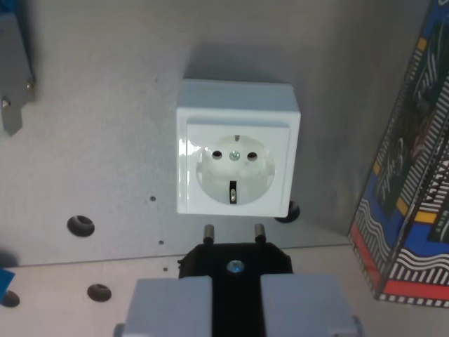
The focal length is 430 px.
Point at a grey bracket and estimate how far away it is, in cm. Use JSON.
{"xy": [15, 76], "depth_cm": 22.0}
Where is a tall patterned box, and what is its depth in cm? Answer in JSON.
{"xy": [414, 196], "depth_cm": 21.3}
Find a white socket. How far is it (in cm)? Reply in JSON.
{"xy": [238, 148], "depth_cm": 22.6}
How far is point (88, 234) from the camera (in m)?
0.293
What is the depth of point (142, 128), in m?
0.257
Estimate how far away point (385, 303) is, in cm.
32.4
